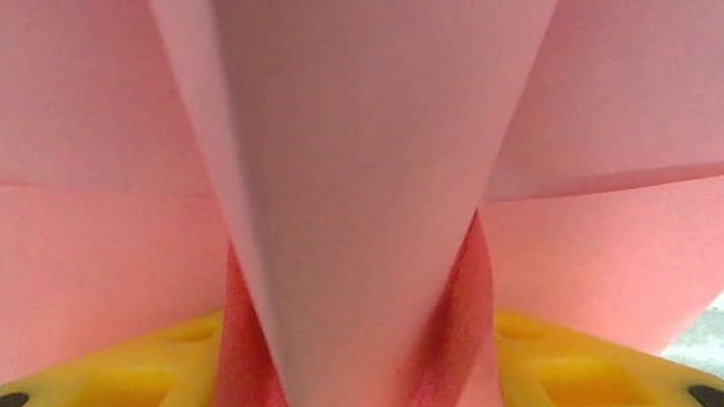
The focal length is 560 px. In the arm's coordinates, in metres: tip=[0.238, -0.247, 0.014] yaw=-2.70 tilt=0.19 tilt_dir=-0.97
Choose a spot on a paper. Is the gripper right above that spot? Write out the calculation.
Paper: at (414, 6)
Spot straight below the gripper: (352, 334)
Error right in the image ≈ 0.008 m
Error up in the image ≈ 0.055 m
Image right, in the arm's axes = (cos(yaw), sin(yaw)) = (cos(-2.70), sin(-2.70)) = (-0.904, -0.427)
Image up, in the arm's axes = (-sin(yaw), cos(yaw)) = (0.427, -0.904)
Move = error right × image right + error up × image up = 0.008 × (-0.904, -0.427) + 0.055 × (0.427, -0.904) = (0.016, -0.053) m
Goal = tip + move = (0.238, -0.247) + (0.016, -0.053) = (0.254, -0.300) m
Distance to move = √(0.016² + (-0.053)²) = 0.055 m
Lined up (within 0.02 m)? 0.055 ≥ 0.02, so no
